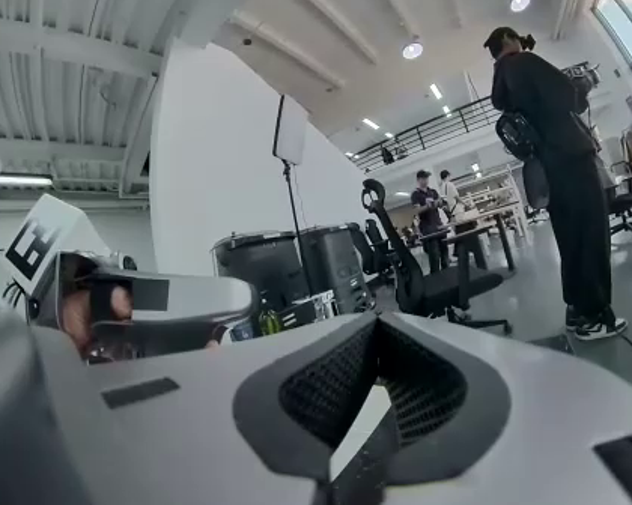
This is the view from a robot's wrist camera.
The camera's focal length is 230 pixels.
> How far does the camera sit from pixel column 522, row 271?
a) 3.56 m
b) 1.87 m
b
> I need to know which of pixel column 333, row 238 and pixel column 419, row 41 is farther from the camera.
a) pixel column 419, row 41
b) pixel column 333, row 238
a
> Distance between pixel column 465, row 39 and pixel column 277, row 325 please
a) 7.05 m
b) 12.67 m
a
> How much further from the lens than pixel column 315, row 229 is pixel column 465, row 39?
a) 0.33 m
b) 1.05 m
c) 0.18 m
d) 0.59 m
b
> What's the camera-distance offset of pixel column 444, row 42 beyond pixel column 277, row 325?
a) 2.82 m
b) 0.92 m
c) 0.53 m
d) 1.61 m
a
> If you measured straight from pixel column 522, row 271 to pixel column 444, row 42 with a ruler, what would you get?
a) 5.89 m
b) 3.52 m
a
